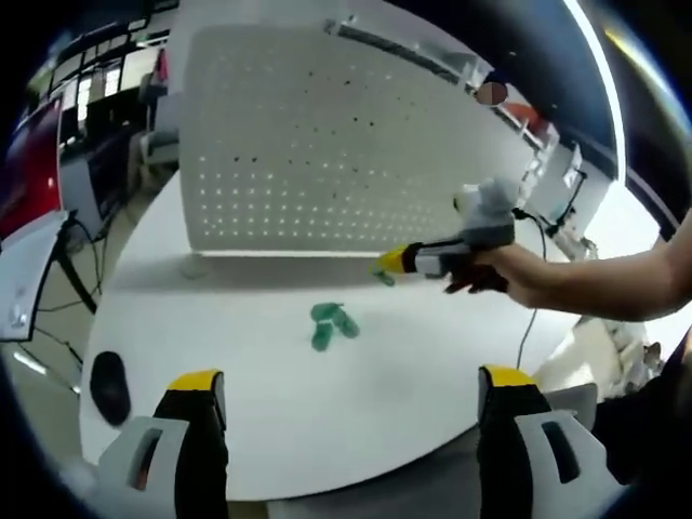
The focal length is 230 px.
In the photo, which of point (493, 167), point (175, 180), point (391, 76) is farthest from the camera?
point (175, 180)

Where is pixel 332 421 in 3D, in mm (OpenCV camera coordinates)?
(-20, 188, 231)

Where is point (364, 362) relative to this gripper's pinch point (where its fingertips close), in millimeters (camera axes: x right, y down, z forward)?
(25, 88, 180)

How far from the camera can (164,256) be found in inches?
12.85

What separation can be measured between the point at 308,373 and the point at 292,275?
0.578ft

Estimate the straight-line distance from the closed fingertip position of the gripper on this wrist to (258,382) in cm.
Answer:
18.7

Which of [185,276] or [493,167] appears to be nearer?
[185,276]

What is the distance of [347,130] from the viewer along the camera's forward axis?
0.287 metres

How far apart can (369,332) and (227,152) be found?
1.101 ft

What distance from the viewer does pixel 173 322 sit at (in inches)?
9.98

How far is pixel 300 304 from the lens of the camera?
0.349 m

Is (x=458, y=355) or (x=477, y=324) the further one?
(x=477, y=324)

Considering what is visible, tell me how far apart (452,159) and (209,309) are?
483 millimetres

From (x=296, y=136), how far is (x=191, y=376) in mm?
298

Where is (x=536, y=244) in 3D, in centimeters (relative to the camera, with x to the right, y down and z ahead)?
(112.3, -11.8, 103.8)

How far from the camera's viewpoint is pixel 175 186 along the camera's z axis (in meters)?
0.498

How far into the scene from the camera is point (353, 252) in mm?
466

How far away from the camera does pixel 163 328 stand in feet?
0.791

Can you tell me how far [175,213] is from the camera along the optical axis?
0.418 metres

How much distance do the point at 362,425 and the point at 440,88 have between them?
49.0 cm

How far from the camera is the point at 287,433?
205mm

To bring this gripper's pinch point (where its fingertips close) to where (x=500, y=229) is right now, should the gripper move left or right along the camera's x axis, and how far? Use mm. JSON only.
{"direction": "right", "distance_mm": 164}

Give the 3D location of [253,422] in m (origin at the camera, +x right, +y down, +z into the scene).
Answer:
(-0.110, 0.181, 0.203)

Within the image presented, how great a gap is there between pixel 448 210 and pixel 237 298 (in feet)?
1.453

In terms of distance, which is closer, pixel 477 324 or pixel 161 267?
pixel 161 267

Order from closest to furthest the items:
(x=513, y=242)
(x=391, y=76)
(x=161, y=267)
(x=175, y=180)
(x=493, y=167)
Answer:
1. (x=513, y=242)
2. (x=391, y=76)
3. (x=161, y=267)
4. (x=493, y=167)
5. (x=175, y=180)

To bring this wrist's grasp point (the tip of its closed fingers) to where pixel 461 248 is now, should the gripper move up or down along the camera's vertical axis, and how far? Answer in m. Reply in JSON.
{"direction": "up", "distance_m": 0.069}
